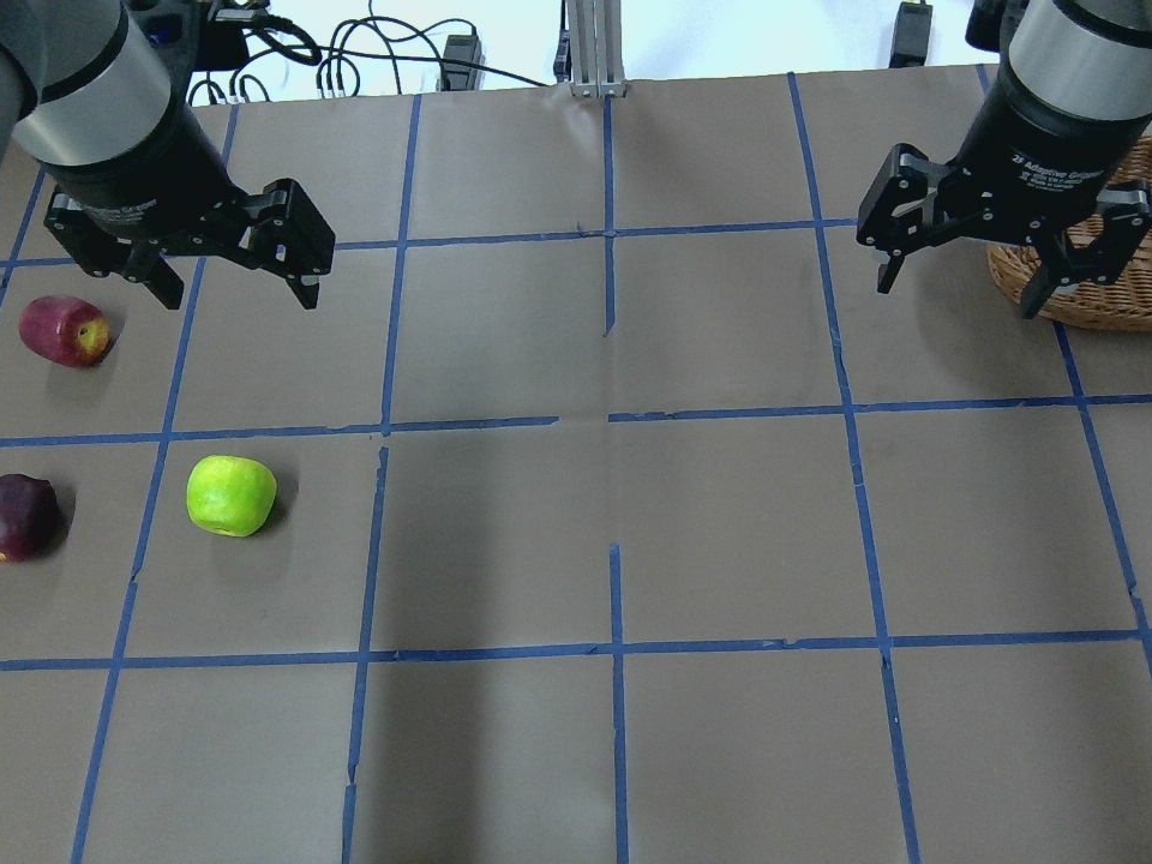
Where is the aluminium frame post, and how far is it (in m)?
(595, 27), 0.971 m
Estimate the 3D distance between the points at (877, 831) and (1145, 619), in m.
0.32
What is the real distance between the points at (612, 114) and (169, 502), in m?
0.68
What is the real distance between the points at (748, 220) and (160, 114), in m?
0.70
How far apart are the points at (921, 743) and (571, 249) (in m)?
0.63
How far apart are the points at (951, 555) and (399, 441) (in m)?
0.57
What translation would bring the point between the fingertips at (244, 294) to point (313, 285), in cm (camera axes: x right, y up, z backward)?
5.5, 0.2, 2.5
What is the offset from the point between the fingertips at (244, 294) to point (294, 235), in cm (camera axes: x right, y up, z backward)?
6.3, 2.0, 8.2
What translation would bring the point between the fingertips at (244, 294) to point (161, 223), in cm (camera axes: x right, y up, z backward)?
1.1, 1.6, 12.8
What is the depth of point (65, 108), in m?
0.36
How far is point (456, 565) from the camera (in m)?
0.83
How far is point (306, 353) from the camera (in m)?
0.94
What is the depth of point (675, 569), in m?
0.81
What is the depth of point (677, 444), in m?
0.87
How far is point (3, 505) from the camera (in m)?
0.81
